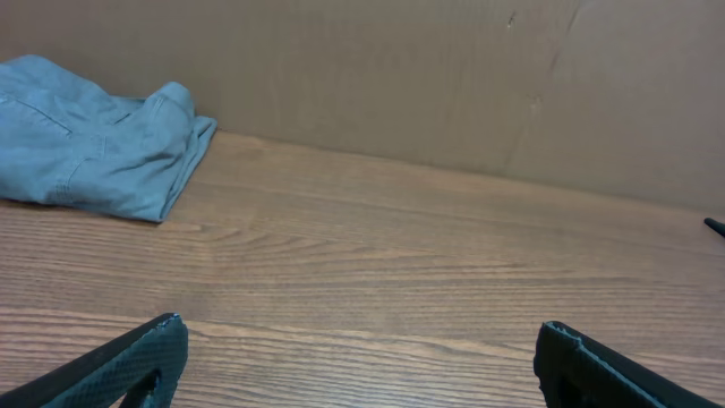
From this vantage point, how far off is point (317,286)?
Looks like 0.344 m.
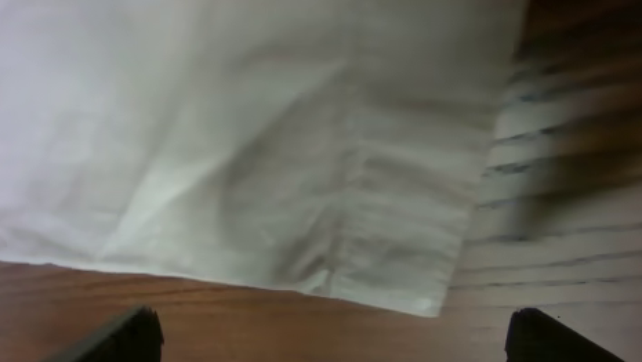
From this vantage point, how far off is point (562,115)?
Looks like 0.082 m.
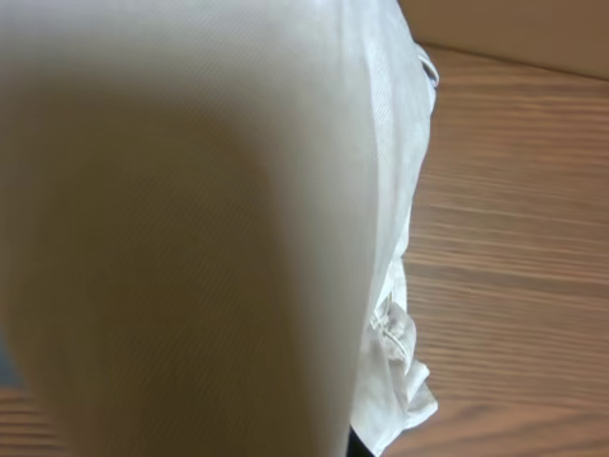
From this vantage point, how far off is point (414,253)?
Looks like 0.299 m.
